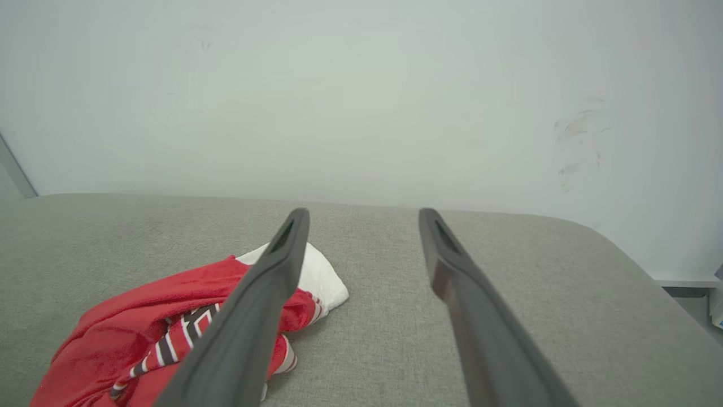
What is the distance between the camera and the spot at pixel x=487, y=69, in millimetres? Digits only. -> 511
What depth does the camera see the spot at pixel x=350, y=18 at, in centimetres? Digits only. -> 49.2
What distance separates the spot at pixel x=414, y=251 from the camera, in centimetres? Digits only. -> 35.6
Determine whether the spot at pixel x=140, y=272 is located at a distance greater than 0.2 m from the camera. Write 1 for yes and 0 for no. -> 1
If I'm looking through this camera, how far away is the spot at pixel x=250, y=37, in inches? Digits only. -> 20.4
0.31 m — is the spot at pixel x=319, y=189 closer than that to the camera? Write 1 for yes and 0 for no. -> 0
